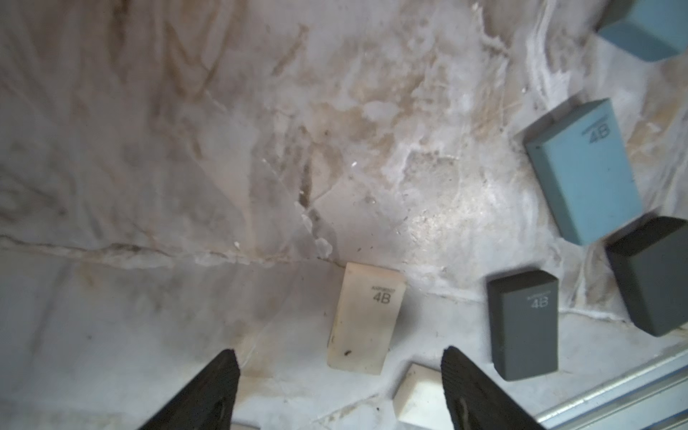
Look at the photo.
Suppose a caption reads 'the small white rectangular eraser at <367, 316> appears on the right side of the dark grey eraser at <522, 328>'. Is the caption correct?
No.
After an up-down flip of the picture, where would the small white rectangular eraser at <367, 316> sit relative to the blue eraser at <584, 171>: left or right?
Left.
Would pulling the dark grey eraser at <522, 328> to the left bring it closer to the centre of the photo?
Yes.
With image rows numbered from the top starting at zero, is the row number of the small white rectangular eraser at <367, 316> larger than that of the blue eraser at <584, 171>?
Yes.
